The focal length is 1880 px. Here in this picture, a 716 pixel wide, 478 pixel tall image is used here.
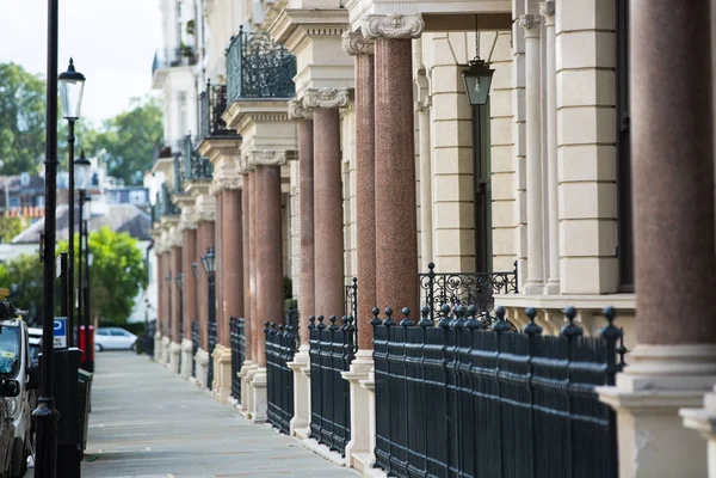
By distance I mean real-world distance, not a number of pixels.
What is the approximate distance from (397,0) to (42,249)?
452 cm

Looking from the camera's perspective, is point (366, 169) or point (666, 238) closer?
point (666, 238)

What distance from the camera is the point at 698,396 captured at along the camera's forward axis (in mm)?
9219

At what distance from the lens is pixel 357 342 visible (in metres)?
20.5

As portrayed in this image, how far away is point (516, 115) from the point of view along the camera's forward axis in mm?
18438

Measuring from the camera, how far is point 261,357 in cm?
3331

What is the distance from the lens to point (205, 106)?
4388 centimetres

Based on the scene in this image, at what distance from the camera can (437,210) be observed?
23688mm

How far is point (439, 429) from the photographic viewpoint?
49.1ft

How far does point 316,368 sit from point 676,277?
14.9 m

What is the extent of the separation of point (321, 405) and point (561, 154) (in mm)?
8218

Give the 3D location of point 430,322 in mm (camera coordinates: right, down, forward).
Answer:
(594, 683, 15484)

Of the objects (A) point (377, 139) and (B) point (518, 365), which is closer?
(B) point (518, 365)

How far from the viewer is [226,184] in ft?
135

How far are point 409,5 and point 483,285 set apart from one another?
156 inches

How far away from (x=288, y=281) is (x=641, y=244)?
33.2m

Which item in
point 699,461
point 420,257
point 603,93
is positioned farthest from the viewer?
point 420,257

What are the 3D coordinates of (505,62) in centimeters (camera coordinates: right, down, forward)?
(179, -214, 2289)

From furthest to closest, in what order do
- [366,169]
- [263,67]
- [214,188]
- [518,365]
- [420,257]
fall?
[214,188] → [263,67] → [420,257] → [366,169] → [518,365]

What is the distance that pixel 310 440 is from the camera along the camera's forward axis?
24.9 m

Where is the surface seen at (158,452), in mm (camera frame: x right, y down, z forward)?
(-2696, 2873, 25375)

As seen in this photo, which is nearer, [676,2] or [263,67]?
[676,2]

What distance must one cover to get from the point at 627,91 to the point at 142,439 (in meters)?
14.6
